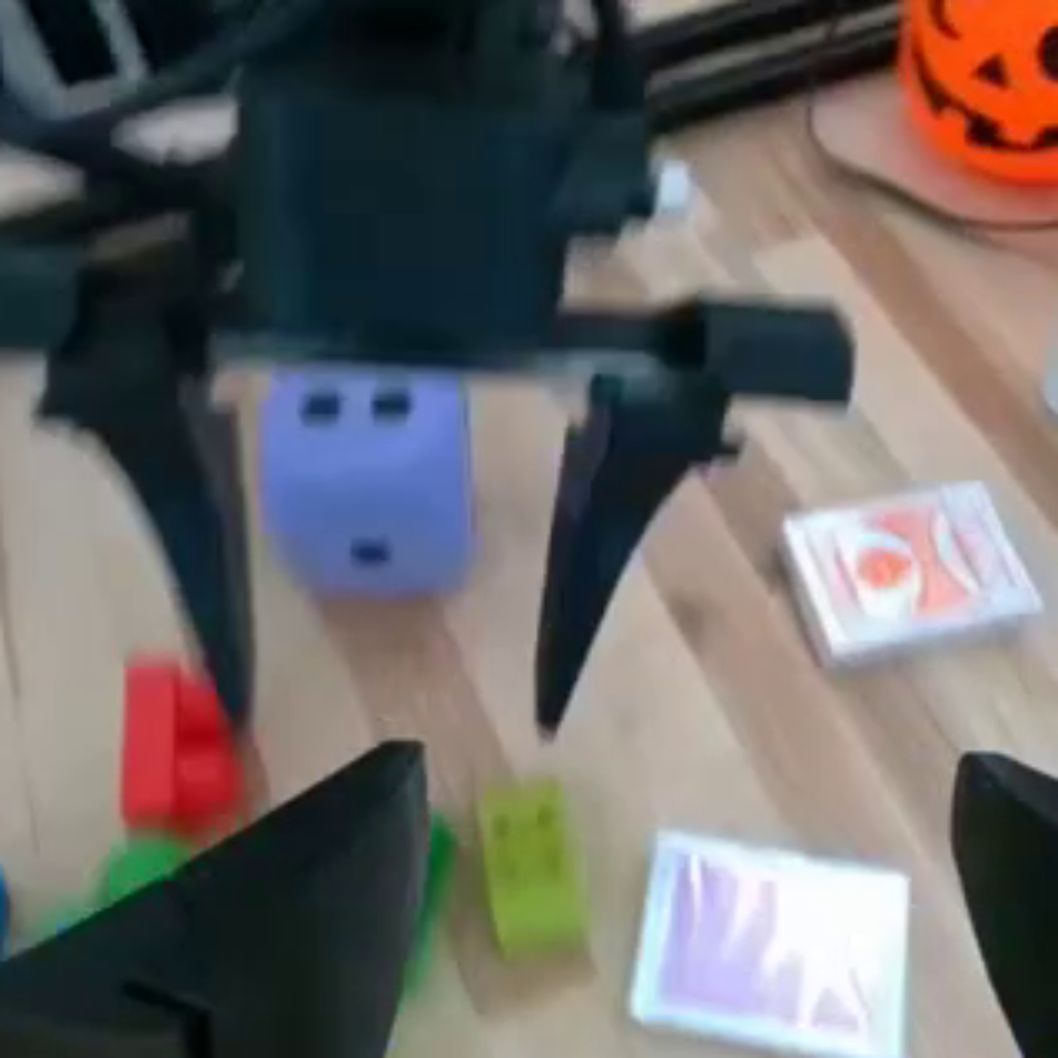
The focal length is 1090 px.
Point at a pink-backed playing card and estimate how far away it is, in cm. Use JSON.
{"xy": [769, 946], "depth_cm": 37.7}
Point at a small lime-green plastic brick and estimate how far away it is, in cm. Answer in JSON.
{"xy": [522, 866], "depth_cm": 39.3}
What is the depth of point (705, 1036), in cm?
37.4
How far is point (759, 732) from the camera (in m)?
0.437
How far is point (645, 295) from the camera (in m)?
0.558
